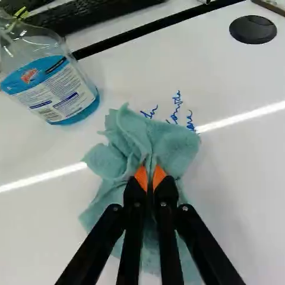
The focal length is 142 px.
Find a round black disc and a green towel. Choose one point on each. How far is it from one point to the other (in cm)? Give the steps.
Round black disc: pixel (253, 28), depth ~ 27.9 cm
Green towel: pixel (119, 143), depth ~ 17.4 cm
Difference in the image plane ~ 34.5 cm
Depth difference = 27.9 - 17.4 = 10.5 cm
Total distance = sqrt(difference in the image plane**2 + depth difference**2) = sqrt(34.5**2 + 10.5**2) = 36.1 cm
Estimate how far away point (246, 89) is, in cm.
24.2
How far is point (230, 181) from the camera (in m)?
0.198
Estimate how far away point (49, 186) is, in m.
0.238
